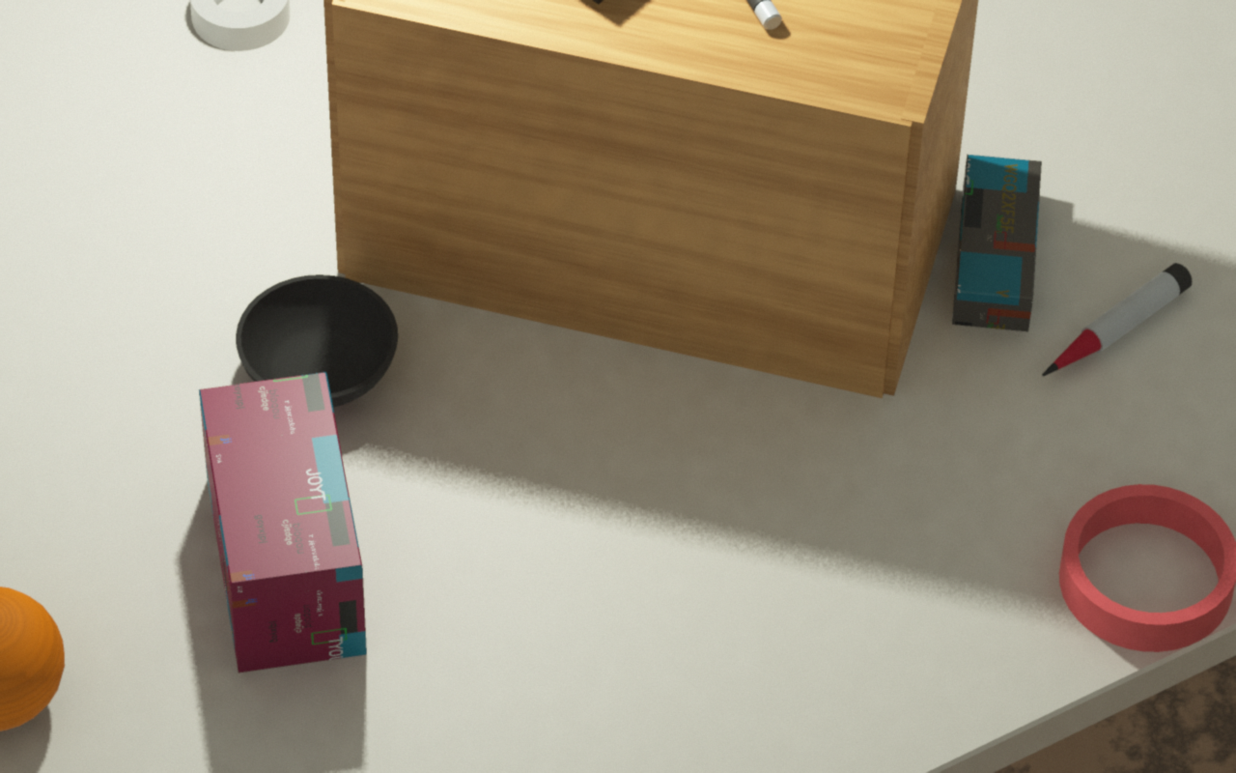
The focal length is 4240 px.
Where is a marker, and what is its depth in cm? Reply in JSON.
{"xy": [1126, 315], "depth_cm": 231.3}
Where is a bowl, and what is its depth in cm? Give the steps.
Position in the image: (319, 334)
Edge pixels: (244, 311), (392, 359)
Apparent size = √((392 - 244)² + (359 - 311)²) = 156 px
Real size ≈ 8.5 cm
Depth = focal length × real size / apparent size = 4240 × 8.5 / 156 = 231.0 cm
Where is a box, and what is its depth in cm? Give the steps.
Position in the image: (997, 243)
Edge pixels: (959, 239), (1035, 245)
Apparent size = √((1035 - 959)² + (245 - 239)²) = 76 px
Real size ≈ 4.2 cm
Depth = focal length × real size / apparent size = 4240 × 4.2 / 76 = 234.3 cm
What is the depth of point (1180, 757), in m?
3.173
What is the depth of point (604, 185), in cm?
222.1
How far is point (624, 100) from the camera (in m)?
2.167
